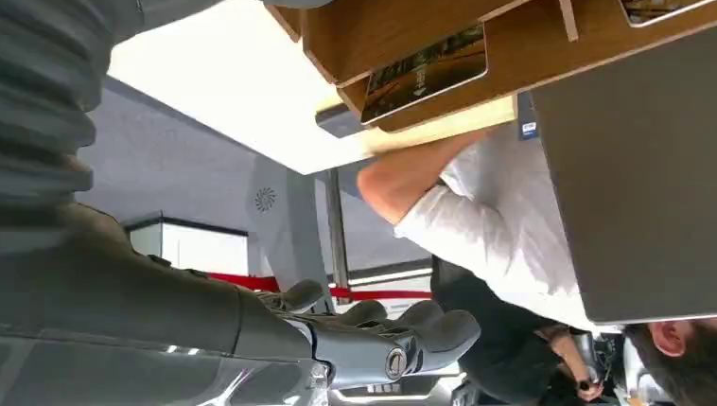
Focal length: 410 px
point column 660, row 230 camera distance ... 0.23 meters
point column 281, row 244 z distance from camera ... 1.49 meters
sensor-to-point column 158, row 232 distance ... 3.34 meters
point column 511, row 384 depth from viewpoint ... 1.80 meters
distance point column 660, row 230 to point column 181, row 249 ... 3.55 meters
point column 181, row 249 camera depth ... 3.37 meters
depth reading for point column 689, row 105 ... 0.26 meters
